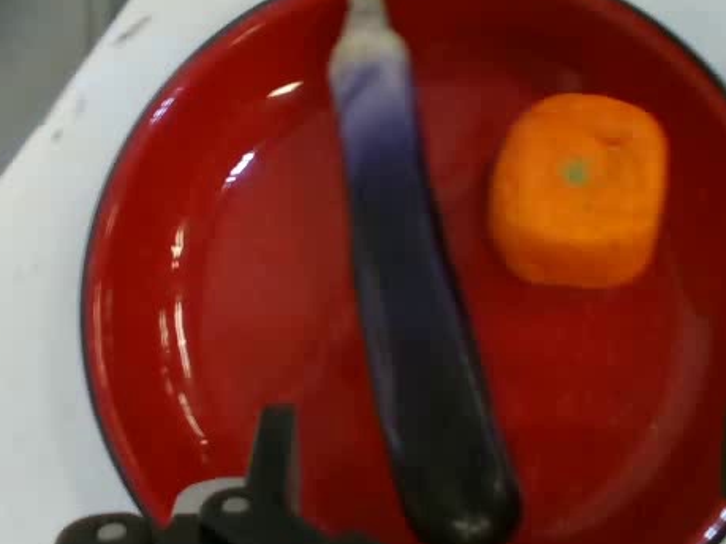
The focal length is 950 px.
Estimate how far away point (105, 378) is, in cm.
33.6
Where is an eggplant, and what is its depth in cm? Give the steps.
Location: (412, 345)
Edge pixels: (354, 285), (448, 261)
Size in pixels = sqrt((448 - 354)**2 + (285 - 261)**2) = 97 px
True size ~ 3.2 cm
Distance = focal length * true size / size in pixels = 950 * 3.2 / 97 = 31.3 cm
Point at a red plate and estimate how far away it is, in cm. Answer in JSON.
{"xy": [189, 298], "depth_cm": 37.4}
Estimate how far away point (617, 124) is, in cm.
31.2
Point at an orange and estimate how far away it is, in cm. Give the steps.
Location: (576, 190)
Edge pixels: (568, 287), (588, 93)
Size in pixels = sqrt((588 - 568)**2 + (287 - 93)**2) = 195 px
True size ~ 6.6 cm
Distance = focal length * true size / size in pixels = 950 * 6.6 / 195 = 32.2 cm
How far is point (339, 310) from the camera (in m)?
0.367
